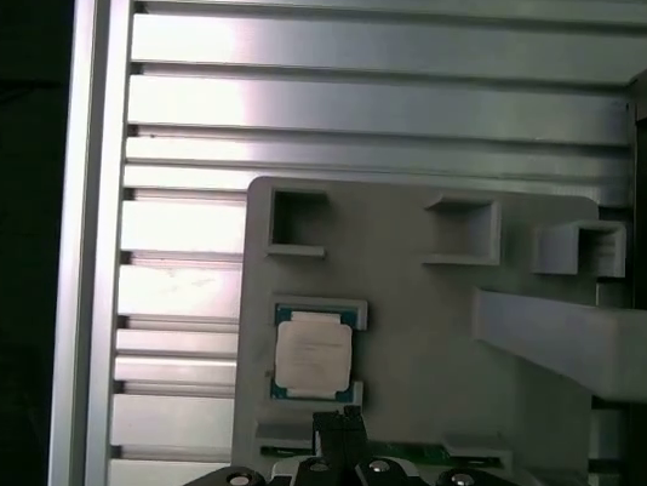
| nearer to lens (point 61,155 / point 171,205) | point 171,205 |
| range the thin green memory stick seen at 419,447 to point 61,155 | 1115 mm |
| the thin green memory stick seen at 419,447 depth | 288 mm |
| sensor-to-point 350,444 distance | 137 mm |
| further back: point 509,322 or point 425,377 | point 425,377 |
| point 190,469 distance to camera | 289 mm |
